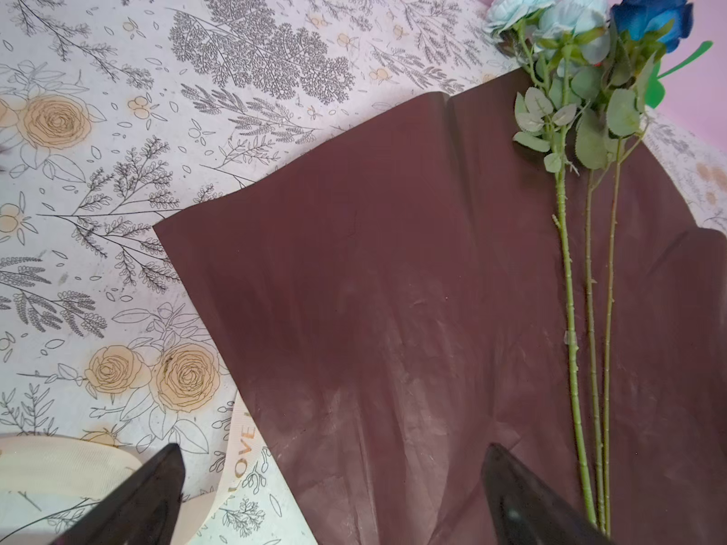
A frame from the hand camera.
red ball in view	False
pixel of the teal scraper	Not in view
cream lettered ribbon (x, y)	(241, 452)
